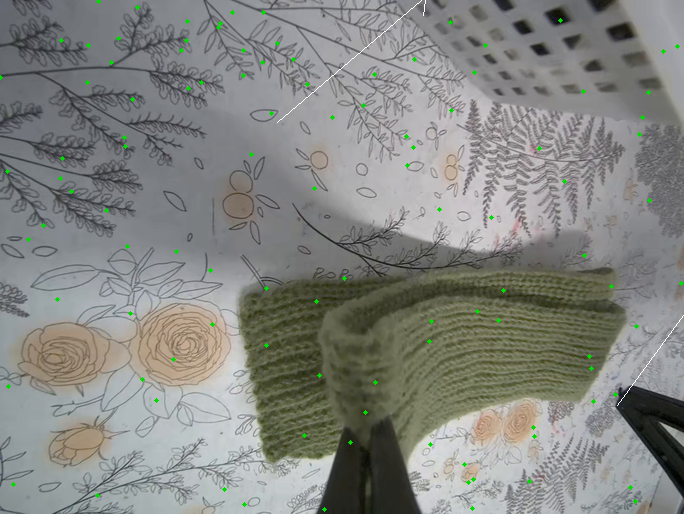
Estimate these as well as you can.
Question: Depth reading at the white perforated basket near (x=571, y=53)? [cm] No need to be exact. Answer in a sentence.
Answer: The image puts the white perforated basket near (x=571, y=53) at a depth of 9cm.

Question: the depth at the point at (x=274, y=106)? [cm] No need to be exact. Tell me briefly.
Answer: The point at (x=274, y=106) sits 13cm from the camera.

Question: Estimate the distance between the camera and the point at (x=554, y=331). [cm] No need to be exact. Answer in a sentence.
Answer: In camera coordinates, the point at (x=554, y=331) has a depth of 18cm.

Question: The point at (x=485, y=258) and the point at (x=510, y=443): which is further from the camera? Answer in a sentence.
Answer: Of the point at (x=485, y=258) and the point at (x=510, y=443), the more distant from the viewpoint is the point at (x=510, y=443).

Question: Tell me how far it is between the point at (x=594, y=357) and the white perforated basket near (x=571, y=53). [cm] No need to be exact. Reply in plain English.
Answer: Straight-line distance, the point at (x=594, y=357) to the white perforated basket near (x=571, y=53): 20cm.

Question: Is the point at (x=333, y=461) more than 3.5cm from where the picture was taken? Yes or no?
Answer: Yes.

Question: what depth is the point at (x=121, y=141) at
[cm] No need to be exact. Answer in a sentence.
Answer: The distance between the camera and the point at (x=121, y=141) comes out to 12cm.

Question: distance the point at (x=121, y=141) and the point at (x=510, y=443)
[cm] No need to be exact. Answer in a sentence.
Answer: As the crow flies, the point at (x=121, y=141) to the point at (x=510, y=443) is 33cm.

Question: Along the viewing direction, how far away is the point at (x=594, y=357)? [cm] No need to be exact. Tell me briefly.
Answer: The scene depth at the point at (x=594, y=357) is 20cm.

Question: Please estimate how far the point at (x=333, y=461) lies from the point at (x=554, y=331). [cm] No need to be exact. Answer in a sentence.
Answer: The distance of the point at (x=333, y=461) from the point at (x=554, y=331) is about 19cm.

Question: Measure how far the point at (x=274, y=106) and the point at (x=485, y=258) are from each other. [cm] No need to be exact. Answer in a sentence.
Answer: The Euclidean distance from the point at (x=274, y=106) to the point at (x=485, y=258) measures 15cm.

